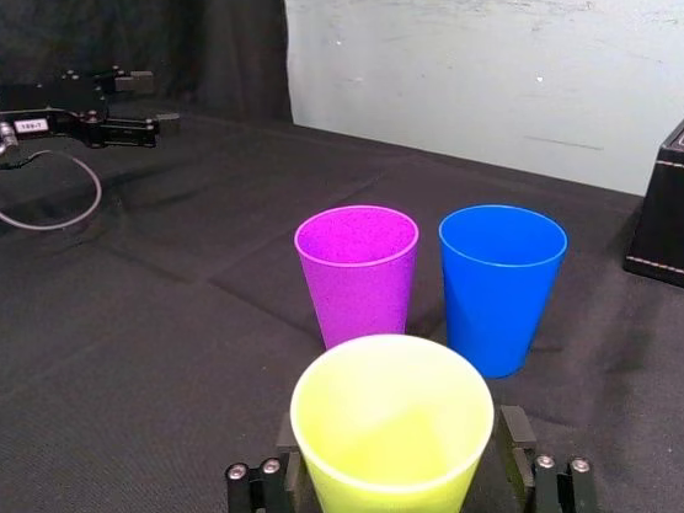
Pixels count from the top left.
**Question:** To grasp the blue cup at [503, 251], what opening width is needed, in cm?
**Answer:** 5.2

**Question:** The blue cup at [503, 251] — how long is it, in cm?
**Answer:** 9.5

